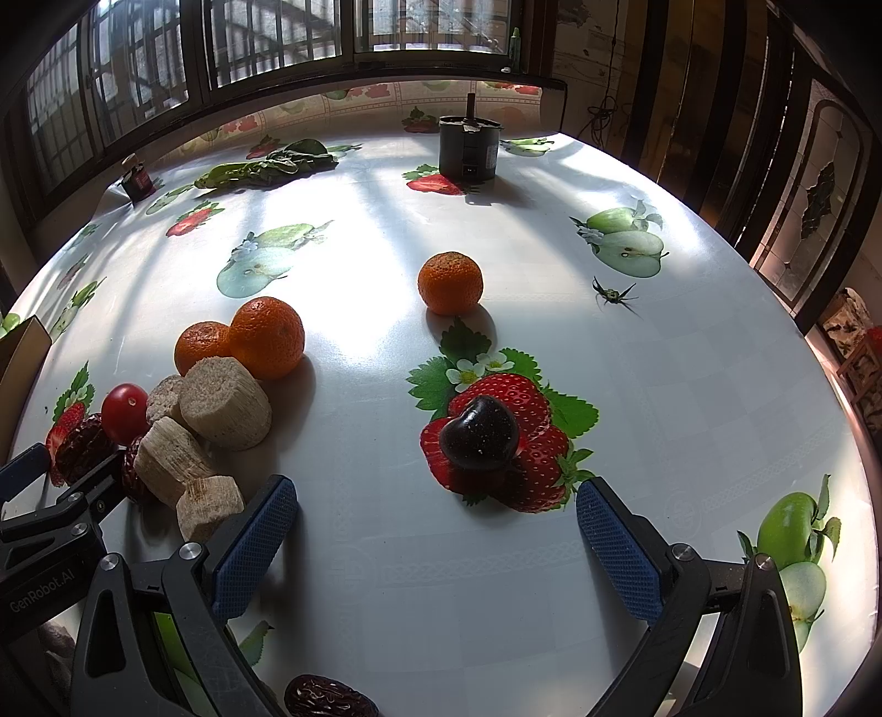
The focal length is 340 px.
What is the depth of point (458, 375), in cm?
14.4
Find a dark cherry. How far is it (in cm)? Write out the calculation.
Location: (480, 433)
Endpoints: (455, 465), (511, 411)
Apparent size = sqrt((511 - 455)^2 + (465 - 411)^2) = 78 px
Actual size: about 2.5 cm
Distance from the camera = focal length * actual size / apparent size = 340 * 2.5 / 78 = 10.9 cm
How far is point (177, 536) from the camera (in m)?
0.095
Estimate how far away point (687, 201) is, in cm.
85.7
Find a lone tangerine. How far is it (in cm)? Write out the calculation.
Location: (451, 283)
Endpoints: (417, 284), (483, 284)
Apparent size = 483 - 417 = 66 px
Actual size: about 3.1 cm
Distance from the camera = focal length * actual size / apparent size = 340 * 3.1 / 66 = 16.0 cm
